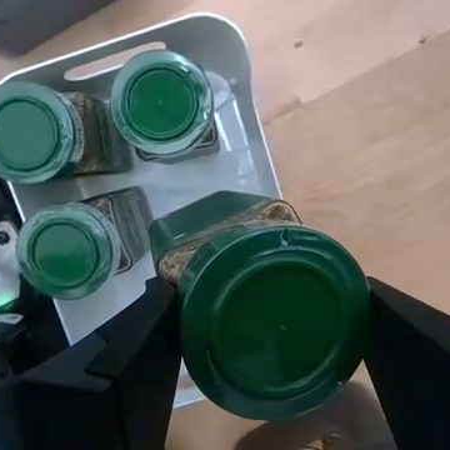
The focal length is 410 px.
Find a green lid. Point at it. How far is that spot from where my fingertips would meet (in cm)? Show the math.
Where the fingertips would meet: at (264, 300), depth: about 11.0 cm
Green lid: at (275, 318), depth: about 8.8 cm
Ahead = object depth - fingertip depth = 8.8 - 11.0 = -2.2 cm
Right of the fingertips: about 0.0 cm
Down from the fingertips: about 0.0 cm
Total distance = sqrt(ahead^2 + right^2 + down^2) = sqrt((-2.2)^2 + 0.0^2 + 0.0^2) = 2.2 cm
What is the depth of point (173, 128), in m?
0.174
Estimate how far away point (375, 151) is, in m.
0.286
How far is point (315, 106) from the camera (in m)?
0.281
